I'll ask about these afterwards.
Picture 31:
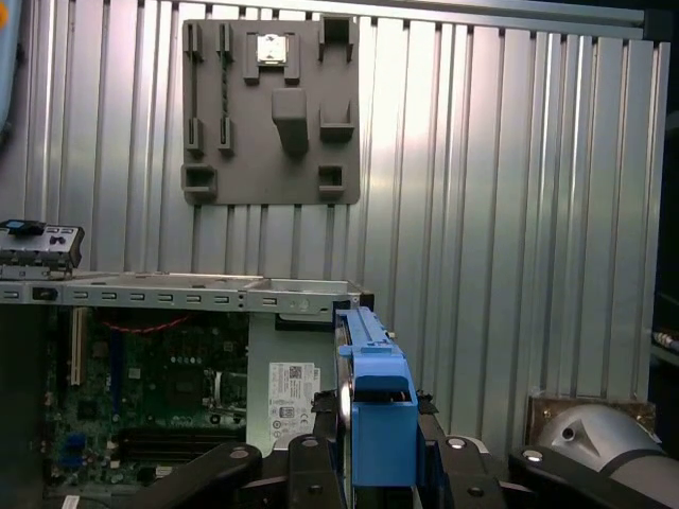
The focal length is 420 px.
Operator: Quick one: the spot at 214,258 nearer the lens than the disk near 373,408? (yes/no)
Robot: no
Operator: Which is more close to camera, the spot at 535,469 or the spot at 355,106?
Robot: the spot at 535,469
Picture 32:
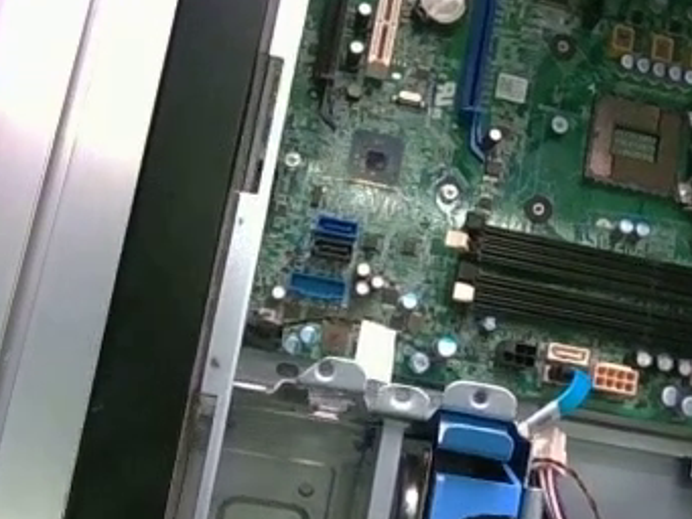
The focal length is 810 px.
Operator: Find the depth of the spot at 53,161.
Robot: about 35.7 cm
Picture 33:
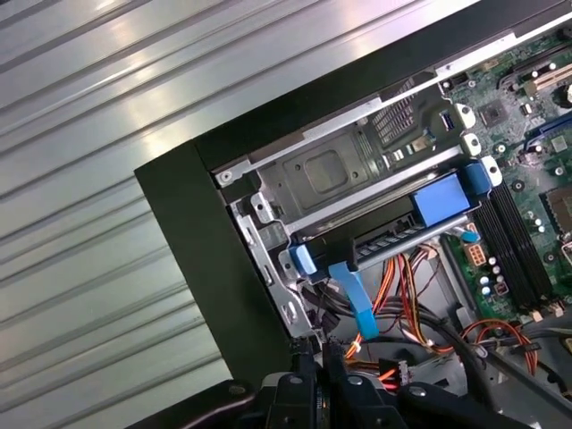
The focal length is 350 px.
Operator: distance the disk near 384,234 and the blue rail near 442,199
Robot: about 3.7 cm
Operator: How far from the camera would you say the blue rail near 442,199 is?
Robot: about 19.7 cm
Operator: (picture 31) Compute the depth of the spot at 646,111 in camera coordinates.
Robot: about 52.2 cm
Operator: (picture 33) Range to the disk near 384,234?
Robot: about 20.3 cm
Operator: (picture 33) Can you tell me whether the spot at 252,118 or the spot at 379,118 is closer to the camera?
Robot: the spot at 252,118
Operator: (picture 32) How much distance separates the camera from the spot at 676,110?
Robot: about 35.8 cm
